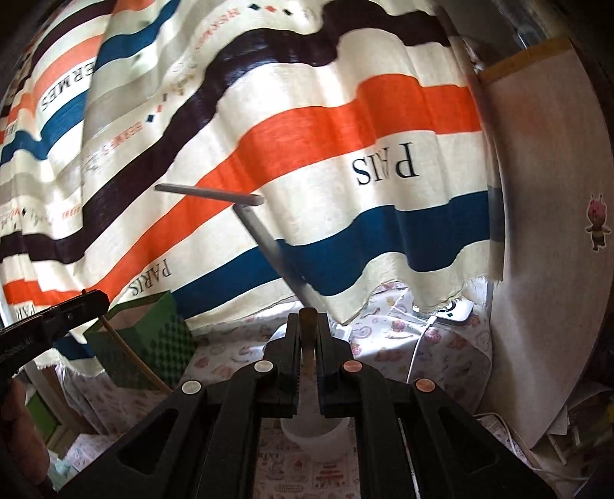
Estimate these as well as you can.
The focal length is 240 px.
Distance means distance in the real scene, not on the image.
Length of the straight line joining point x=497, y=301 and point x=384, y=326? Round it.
roughly 19 cm
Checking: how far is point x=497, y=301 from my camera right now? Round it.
About 26 cm.
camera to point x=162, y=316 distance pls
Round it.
Close to 34 cm.
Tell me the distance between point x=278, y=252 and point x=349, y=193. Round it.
The distance is about 12 cm.
